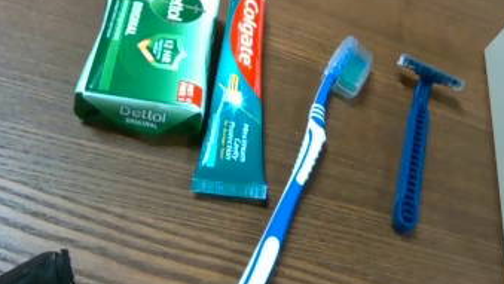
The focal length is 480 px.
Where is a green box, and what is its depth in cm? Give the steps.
Location: (143, 81)
Edges: (96, 42), (208, 65)
Size in pixels = √((208 − 96)² + (65 − 42)²) = 114 px
Real size ≈ 5.1 cm
Distance from the camera = focal length × real size ÷ size in pixels = 480 × 5.1 ÷ 114 = 21.5 cm
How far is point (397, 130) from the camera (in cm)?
28.5
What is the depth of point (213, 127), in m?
0.23
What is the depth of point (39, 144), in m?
0.21
